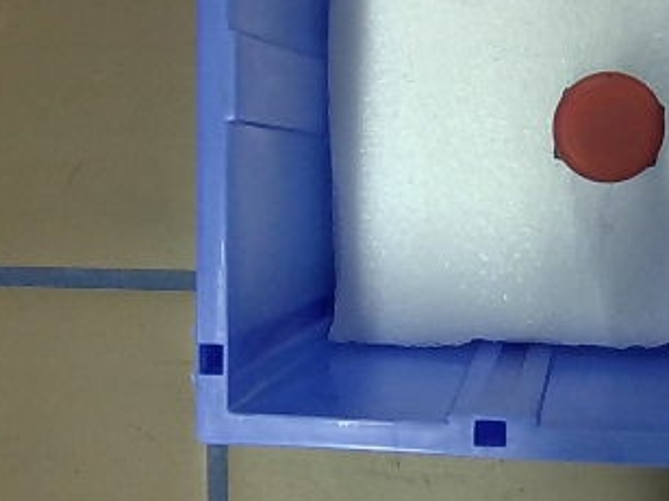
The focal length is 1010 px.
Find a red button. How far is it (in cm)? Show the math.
Location: (611, 118)
Edges: (554, 126), (663, 126)
Span in pixels = 663 - 554 = 109 px
Real span ≈ 3.7 cm
Depth = focal length * real span / span in pixels = 1010 * 3.7 / 109 = 34.3 cm
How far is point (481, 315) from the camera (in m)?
0.433
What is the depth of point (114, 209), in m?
0.483
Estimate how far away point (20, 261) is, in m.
0.490
